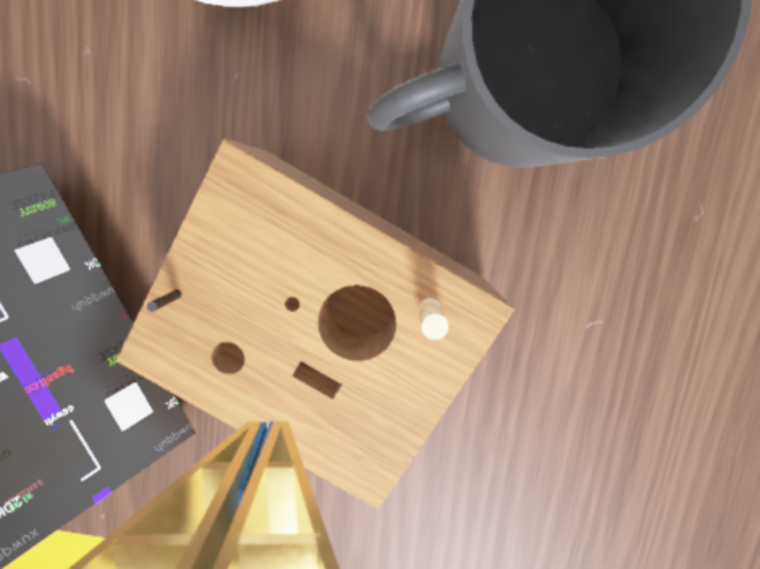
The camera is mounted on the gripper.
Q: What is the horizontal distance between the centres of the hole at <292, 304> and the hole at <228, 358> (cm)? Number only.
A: 4
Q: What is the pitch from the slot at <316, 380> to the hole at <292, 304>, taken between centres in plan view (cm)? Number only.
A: 3
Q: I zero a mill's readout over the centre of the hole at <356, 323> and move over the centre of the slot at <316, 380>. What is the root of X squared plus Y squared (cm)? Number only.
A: 3
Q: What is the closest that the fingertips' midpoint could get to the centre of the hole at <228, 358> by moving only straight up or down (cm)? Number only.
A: 4
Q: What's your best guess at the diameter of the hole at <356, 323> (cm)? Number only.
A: 3
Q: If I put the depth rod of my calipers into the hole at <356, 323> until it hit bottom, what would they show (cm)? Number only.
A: 4
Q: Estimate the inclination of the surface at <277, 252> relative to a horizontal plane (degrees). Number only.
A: 0
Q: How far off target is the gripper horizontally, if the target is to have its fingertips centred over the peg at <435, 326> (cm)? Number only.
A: 5
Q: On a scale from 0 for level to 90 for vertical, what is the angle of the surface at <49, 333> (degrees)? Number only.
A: 47
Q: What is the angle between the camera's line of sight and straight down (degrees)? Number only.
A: 11
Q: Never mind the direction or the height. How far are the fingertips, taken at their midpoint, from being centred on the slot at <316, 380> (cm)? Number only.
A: 1
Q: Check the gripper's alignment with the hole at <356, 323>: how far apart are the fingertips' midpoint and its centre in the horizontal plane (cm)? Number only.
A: 2
